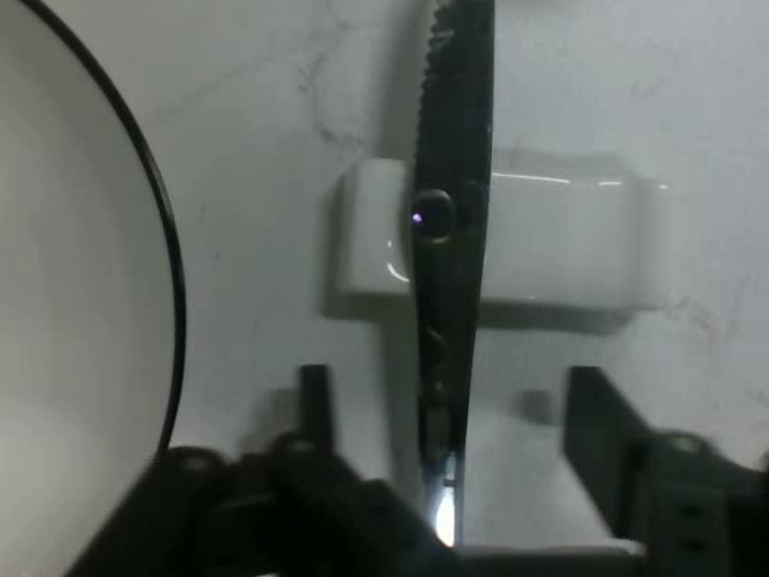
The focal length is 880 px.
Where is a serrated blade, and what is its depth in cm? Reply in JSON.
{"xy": [455, 110], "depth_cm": 19.0}
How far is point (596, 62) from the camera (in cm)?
21.5
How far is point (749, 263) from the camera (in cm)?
21.2
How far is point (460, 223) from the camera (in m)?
0.191
